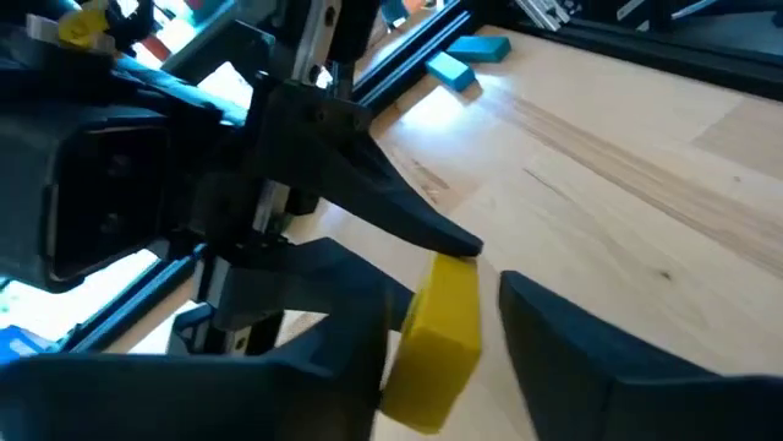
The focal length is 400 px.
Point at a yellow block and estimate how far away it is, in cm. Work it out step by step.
Position in the image: (438, 353)
Opposite edges: (403, 334), (478, 356)
Size in the image = √((478 - 403)² + (356 - 334)²) = 78 px
Real size ≈ 1.7 cm
Distance from the camera = focal length × real size / size in the image = 400 × 1.7 / 78 = 8.7 cm
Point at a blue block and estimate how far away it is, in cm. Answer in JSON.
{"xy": [474, 48], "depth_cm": 41.6}
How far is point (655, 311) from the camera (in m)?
0.200
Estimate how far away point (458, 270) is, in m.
0.121
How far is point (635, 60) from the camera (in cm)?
30.8
